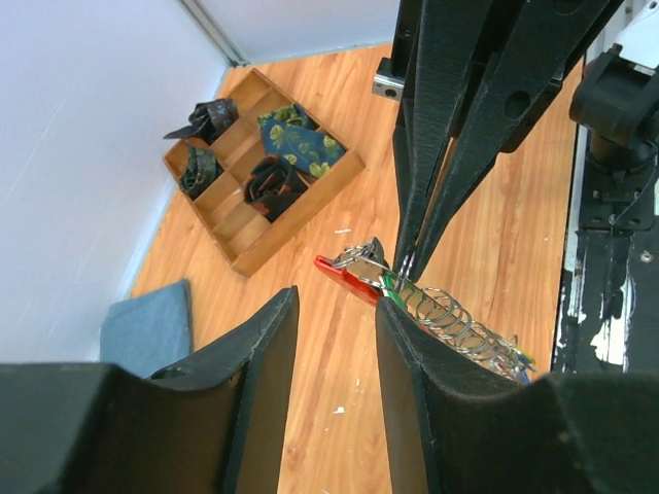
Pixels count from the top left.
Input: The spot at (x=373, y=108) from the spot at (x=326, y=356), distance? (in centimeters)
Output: roughly 41.6 cm
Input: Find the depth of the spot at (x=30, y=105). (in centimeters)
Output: roughly 61.2 cm
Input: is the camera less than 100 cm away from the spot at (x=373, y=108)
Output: yes
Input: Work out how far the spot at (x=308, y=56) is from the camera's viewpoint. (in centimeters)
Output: roughly 81.8 cm
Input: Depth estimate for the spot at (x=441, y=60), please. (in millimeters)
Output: roughly 137 mm
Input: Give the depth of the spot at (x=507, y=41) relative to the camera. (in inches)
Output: roughly 5.0 in
